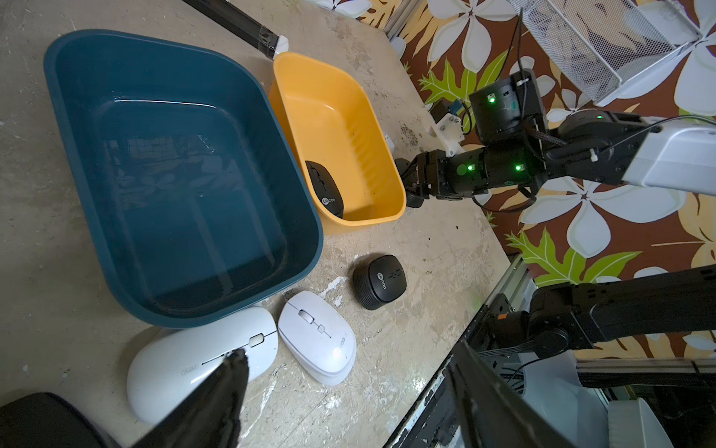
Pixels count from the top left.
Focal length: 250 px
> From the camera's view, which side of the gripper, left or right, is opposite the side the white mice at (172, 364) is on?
right
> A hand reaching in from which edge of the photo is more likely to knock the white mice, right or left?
left
